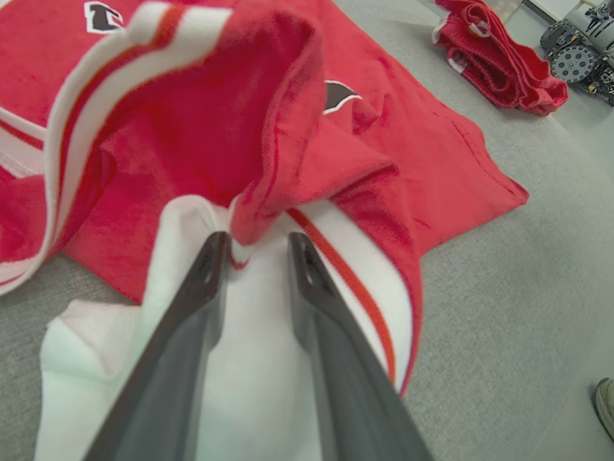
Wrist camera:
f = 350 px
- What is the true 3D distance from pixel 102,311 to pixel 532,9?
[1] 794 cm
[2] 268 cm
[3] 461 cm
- [3] 461 cm
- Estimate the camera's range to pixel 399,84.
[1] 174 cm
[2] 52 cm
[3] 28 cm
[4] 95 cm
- [3] 28 cm
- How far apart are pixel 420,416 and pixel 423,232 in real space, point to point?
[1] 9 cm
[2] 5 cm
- [1] 9 cm
